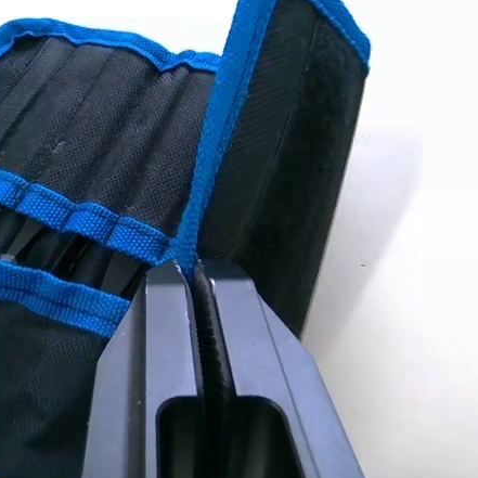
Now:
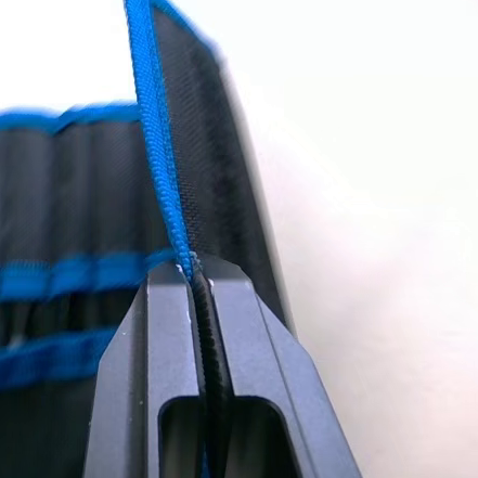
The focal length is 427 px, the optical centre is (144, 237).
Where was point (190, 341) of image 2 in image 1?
on the gripper
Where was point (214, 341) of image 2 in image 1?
on the gripper
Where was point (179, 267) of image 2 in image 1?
on the gripper
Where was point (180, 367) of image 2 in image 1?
on the gripper
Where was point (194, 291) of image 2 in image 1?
on the gripper
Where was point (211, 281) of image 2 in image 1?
on the gripper
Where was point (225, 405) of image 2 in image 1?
on the gripper
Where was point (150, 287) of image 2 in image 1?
on the gripper
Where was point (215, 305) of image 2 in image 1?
on the gripper
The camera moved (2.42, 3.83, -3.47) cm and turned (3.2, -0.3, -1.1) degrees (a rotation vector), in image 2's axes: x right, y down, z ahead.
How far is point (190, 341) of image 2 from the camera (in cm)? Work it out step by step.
In image 1: it moves with the camera, so can't triangulate
Estimated depth ≈ 6.5 cm
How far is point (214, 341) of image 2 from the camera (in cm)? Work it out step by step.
In image 1: it moves with the camera, so can't triangulate
Estimated depth ≈ 6.5 cm
